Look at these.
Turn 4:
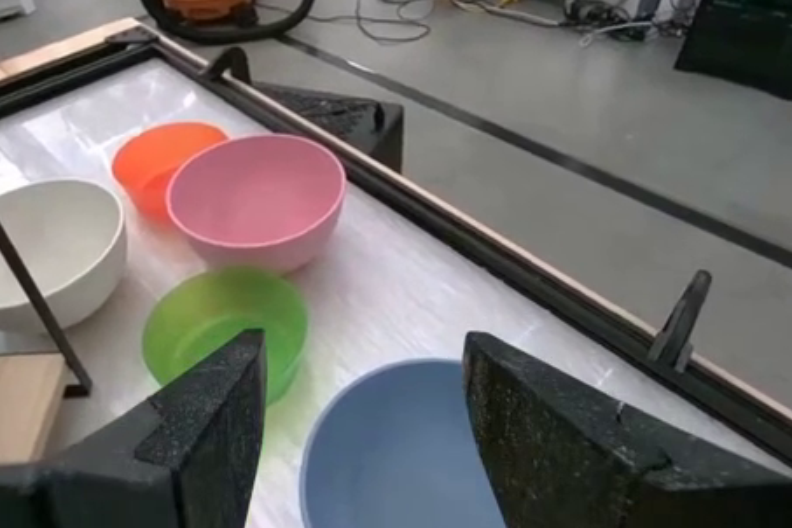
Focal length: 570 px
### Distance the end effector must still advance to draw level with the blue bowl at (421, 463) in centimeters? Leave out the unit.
18.4

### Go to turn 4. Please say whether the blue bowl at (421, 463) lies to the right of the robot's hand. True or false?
True.

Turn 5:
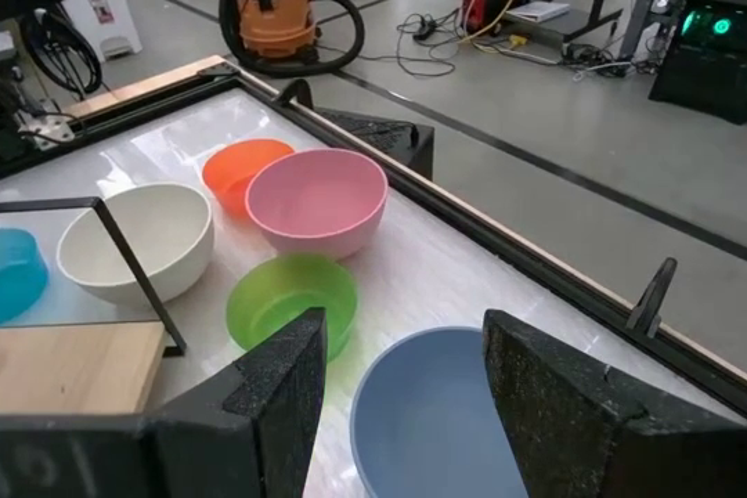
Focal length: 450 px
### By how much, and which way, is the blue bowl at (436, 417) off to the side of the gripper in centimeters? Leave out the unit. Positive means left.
-4.3

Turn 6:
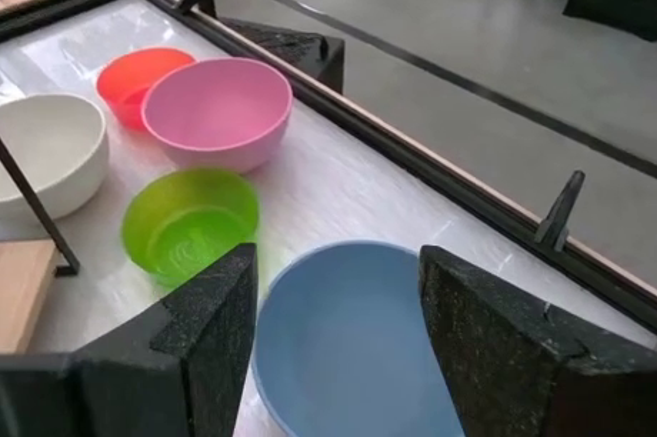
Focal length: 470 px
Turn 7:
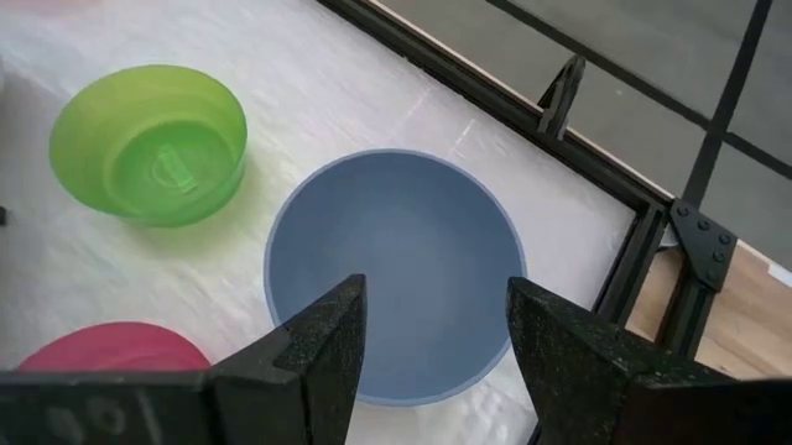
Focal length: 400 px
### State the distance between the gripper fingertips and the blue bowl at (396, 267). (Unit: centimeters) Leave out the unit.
17.6

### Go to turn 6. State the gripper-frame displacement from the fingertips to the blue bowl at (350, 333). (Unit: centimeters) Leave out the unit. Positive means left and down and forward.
[-2.8, +16.9, +18.9]

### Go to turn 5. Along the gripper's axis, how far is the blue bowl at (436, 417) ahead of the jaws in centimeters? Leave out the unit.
18.2

